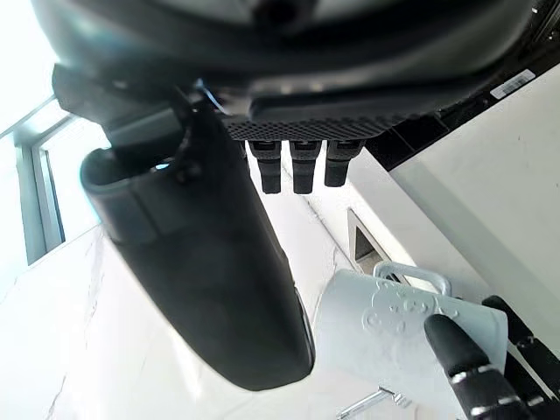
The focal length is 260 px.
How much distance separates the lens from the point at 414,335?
0.162 m

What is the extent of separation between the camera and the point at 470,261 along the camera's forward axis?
254 mm

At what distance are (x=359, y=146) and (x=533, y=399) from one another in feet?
0.550

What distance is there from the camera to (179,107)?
0.158ft

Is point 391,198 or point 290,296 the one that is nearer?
point 290,296

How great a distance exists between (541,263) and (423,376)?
18.5 cm

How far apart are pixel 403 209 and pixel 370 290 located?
113 millimetres

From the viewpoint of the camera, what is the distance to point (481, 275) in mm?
247

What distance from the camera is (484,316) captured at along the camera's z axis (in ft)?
0.520

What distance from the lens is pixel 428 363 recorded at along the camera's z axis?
156mm

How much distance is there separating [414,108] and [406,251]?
8.70 inches

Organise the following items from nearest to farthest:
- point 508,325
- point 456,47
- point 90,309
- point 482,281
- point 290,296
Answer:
1. point 456,47
2. point 290,296
3. point 508,325
4. point 482,281
5. point 90,309

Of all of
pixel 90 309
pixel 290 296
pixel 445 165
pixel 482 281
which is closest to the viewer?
pixel 290 296

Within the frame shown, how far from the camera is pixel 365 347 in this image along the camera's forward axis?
171 mm

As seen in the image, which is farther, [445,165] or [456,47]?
[445,165]

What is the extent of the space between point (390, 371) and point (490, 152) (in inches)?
10.30

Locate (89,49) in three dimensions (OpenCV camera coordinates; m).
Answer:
(-0.031, -0.026, 0.042)

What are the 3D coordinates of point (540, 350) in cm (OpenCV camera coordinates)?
(15.7, 8.4, 15.8)

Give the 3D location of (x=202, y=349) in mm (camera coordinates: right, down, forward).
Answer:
(-19, 32, 62)

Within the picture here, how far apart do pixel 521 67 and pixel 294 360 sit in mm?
443

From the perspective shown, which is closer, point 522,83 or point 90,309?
point 522,83

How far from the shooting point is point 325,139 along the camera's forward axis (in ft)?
0.264

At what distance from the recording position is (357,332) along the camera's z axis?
0.567 feet
